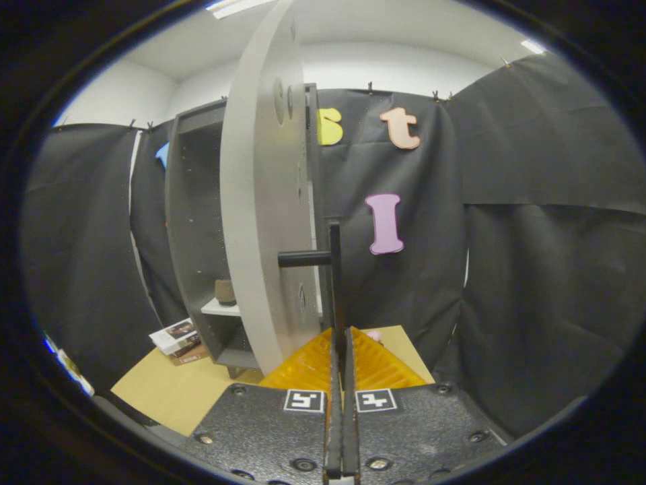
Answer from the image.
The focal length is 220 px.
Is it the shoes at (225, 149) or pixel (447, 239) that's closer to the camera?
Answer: Not in the image.
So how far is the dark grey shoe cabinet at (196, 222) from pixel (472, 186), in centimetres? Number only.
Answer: 117.5
